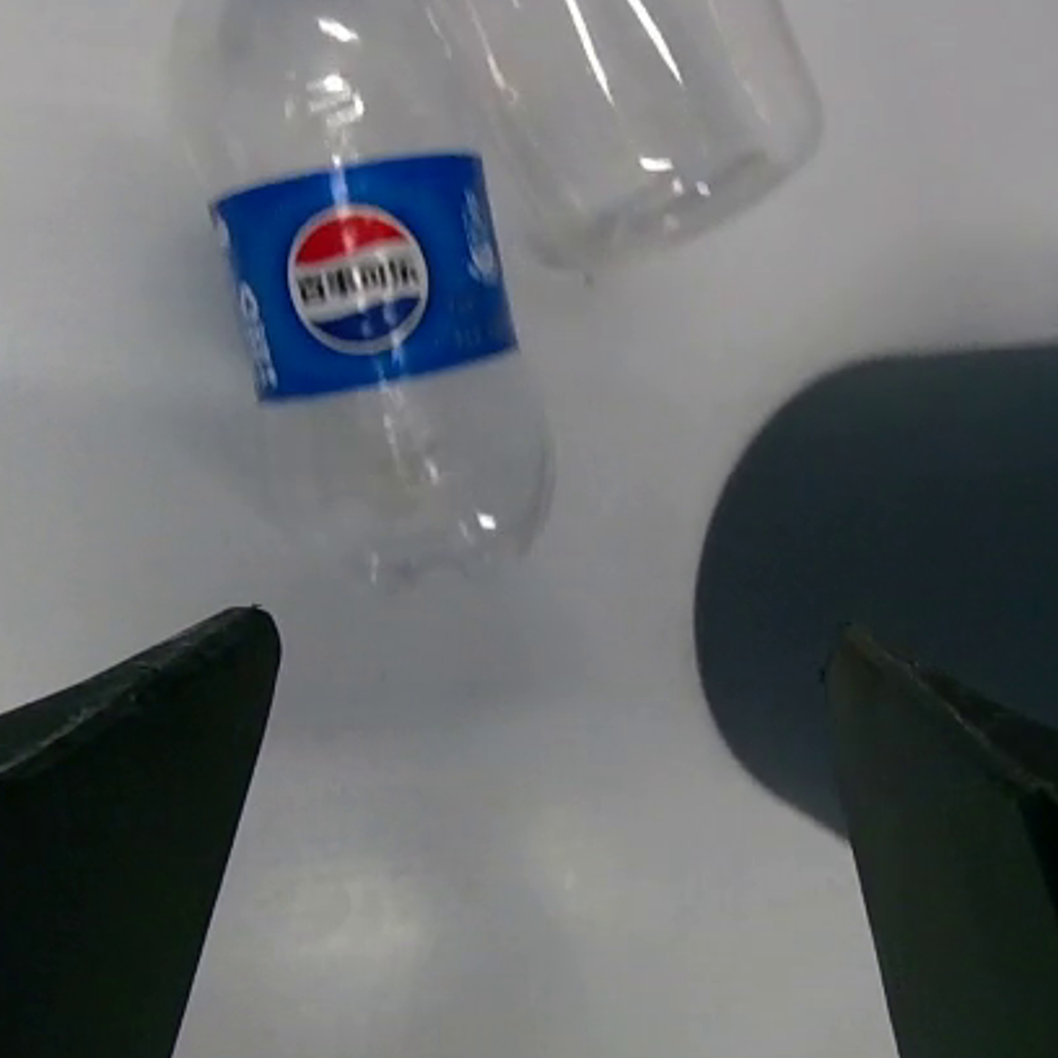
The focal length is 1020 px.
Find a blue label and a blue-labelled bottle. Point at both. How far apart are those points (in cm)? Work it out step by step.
Blue label: at (369, 281), depth: about 19.1 cm
Blue-labelled bottle: at (322, 115), depth: about 19.3 cm
Gap across the image: about 3.4 cm
Depth gap = 19.3 - 19.1 = 0.2 cm
Straight-line distance = sqrt(gap across the image^2 + depth gap^2) = sqrt(3.4^2 + 0.2^2) = 3.4 cm
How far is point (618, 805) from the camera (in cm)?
30.6
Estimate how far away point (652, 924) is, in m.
0.319
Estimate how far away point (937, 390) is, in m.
0.263
